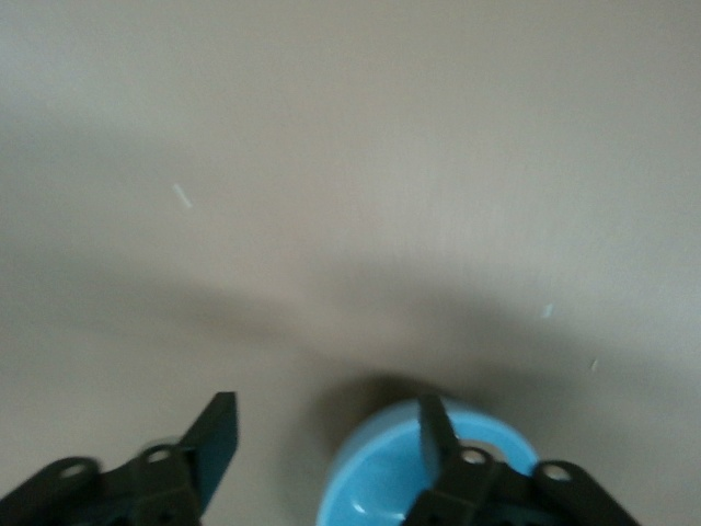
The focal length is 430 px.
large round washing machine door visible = False
depth of the surface at <57, 59> (m) = 0.21
blue bowl pixel = <383, 488>
measured depth of the surface at <462, 126> (m) = 0.25
